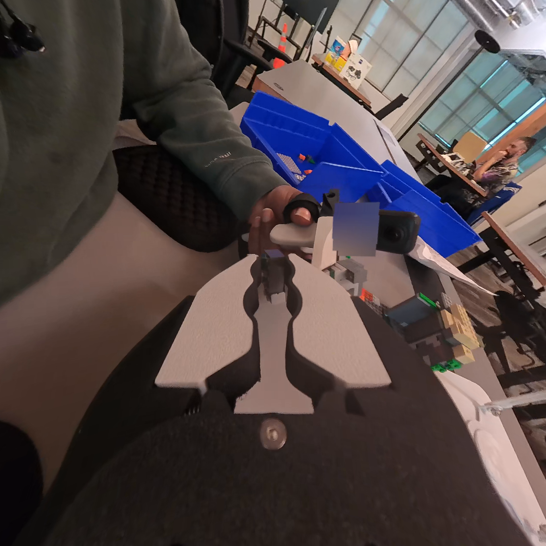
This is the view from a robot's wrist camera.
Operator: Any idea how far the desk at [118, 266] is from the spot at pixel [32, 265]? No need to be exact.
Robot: It's about 6 cm.
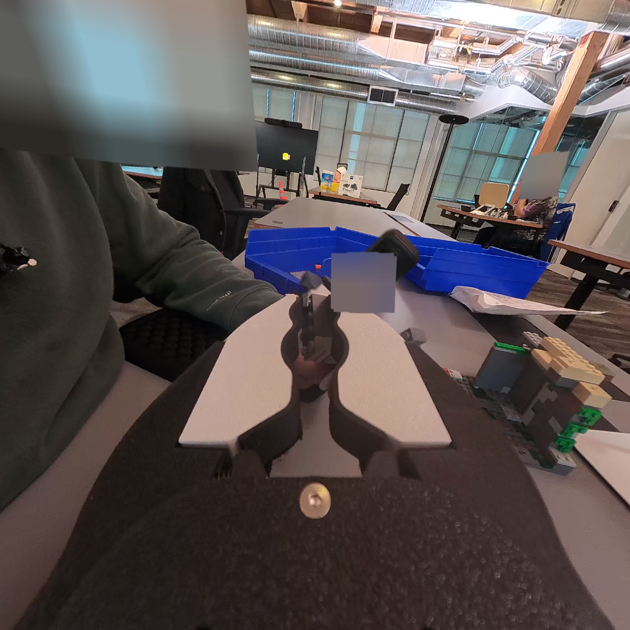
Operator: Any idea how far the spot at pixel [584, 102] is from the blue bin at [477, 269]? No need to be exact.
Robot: It's about 652 cm.
